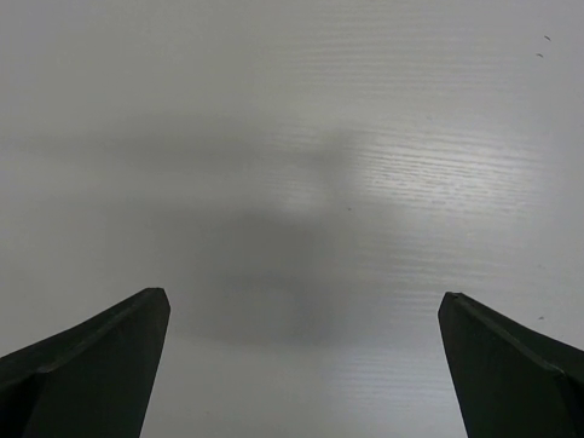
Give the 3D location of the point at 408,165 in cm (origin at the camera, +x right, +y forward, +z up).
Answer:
(6.7, 27.4, 3.1)

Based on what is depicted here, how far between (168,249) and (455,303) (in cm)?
20.0

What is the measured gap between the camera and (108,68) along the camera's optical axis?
284 mm

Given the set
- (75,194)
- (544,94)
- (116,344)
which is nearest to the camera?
(116,344)

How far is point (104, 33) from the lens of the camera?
28.2 centimetres

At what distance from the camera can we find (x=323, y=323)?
0.287 meters

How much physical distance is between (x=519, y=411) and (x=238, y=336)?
21.9cm

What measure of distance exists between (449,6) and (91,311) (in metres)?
0.279

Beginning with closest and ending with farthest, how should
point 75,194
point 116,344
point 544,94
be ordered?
point 116,344 < point 544,94 < point 75,194

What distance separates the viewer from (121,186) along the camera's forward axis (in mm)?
290

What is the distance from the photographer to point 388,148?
27.4cm

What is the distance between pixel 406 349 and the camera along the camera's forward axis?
28.4 centimetres

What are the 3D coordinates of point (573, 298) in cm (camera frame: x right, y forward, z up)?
(16.6, 27.2, -4.7)

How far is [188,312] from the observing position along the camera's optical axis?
294 mm

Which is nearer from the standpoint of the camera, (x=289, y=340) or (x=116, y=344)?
(x=116, y=344)

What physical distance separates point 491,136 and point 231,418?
0.763 ft

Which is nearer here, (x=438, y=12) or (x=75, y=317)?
(x=438, y=12)

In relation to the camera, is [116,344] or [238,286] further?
[238,286]

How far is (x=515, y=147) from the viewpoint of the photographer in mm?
267

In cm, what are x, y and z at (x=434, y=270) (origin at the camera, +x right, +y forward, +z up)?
(8.4, 27.8, -3.0)

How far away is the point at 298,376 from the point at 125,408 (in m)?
0.189

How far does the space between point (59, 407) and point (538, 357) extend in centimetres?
8.9

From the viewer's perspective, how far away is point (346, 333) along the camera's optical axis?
28.6 centimetres
